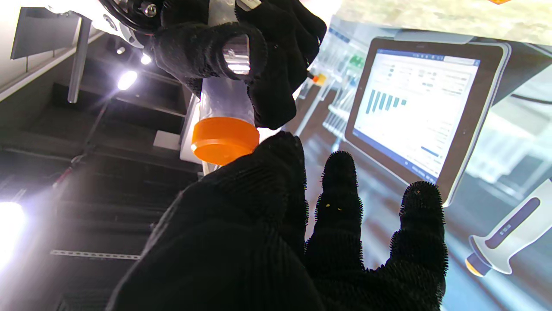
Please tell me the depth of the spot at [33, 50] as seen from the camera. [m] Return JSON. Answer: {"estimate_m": 0.839}
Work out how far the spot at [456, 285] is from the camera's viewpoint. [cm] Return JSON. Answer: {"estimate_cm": 49.5}
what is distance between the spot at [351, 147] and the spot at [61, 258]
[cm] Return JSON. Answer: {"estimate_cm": 261.4}
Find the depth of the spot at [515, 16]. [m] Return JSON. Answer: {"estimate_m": 0.334}
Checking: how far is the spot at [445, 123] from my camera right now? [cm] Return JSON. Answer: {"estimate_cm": 58.7}
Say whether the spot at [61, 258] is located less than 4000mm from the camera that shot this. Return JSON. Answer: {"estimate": true}
